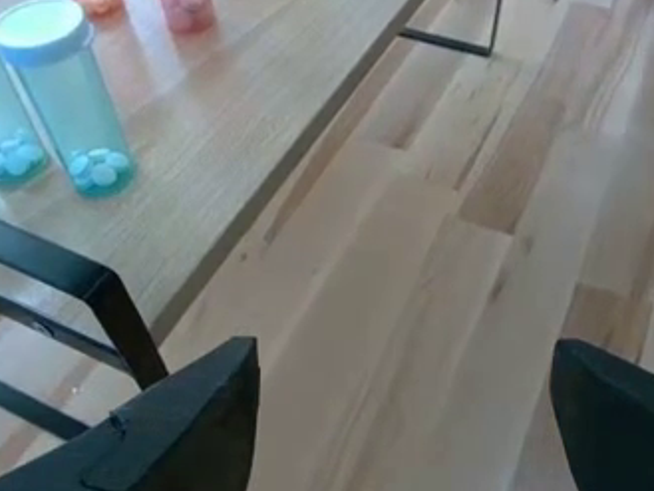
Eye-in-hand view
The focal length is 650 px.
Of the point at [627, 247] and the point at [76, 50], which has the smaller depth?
the point at [76, 50]

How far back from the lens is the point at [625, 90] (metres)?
0.479 m

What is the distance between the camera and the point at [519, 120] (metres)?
0.464 m

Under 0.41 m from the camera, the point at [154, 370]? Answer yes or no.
yes

